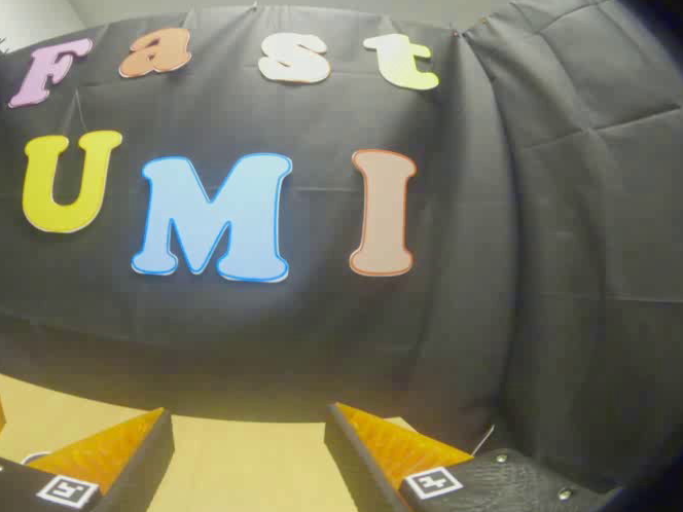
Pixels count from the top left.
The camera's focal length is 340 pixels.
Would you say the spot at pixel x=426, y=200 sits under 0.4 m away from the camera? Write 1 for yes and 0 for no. 0
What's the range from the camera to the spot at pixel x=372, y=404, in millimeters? 738 mm
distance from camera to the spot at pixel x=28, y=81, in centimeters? 56.6 cm
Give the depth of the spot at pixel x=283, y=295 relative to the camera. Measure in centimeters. 69.3 cm
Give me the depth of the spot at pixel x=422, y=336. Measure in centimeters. 74.9 cm
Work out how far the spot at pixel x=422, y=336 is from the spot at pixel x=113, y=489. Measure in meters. 0.753 m
